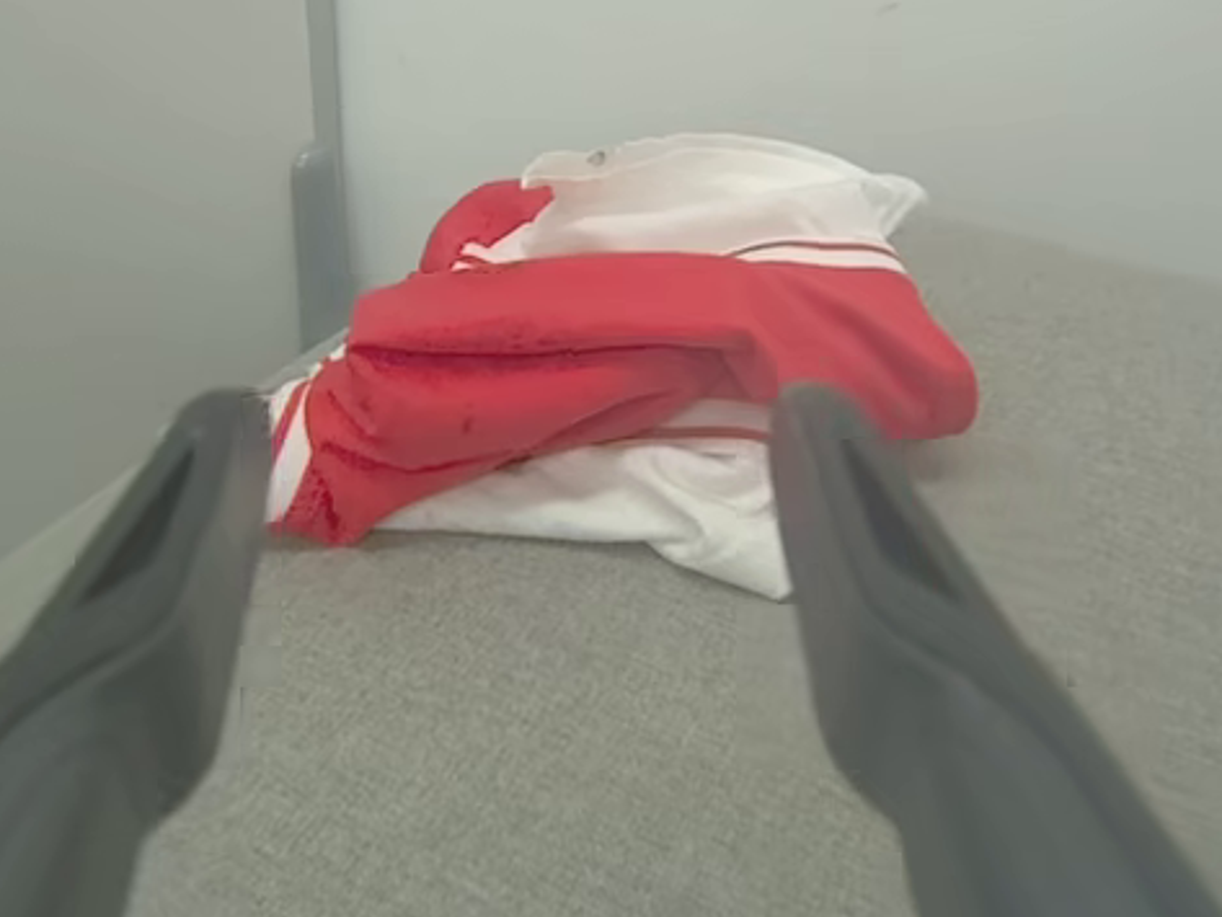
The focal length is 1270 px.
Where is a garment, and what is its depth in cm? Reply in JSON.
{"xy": [667, 277], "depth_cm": 32.6}
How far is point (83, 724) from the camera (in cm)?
7.5
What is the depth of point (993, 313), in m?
0.46
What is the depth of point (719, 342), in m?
0.31
